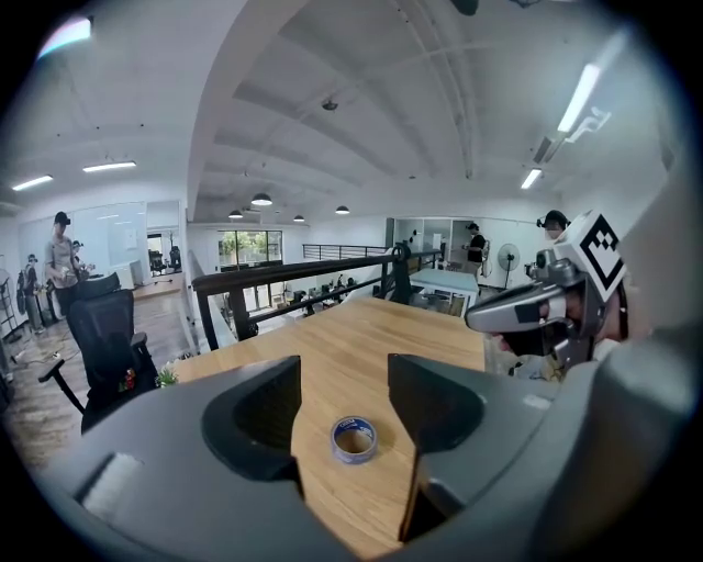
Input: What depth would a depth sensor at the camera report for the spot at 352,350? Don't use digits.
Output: five hundred eighty-seven millimetres
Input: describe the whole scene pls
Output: A dark grey gripper is open over a wooden tabletop with a roll of tape between its jaws, and another gripper-like device with a black and white marker is on the right. Behind the table there's a dark railing, a black office chair on the left and a few people standing around. The room is bright and white, with ceiling lights and a large window at the back.
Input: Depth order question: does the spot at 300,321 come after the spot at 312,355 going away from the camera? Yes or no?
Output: yes
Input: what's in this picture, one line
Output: A fisheye wrist view of an open gripper over a wooden table with a roll of tape on it, in a white open-plan room with people in the background.
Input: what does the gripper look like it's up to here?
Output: probably picking up a tape roll
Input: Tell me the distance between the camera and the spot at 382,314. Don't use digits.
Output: nine hundred eleven millimetres
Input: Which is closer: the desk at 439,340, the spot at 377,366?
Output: the spot at 377,366
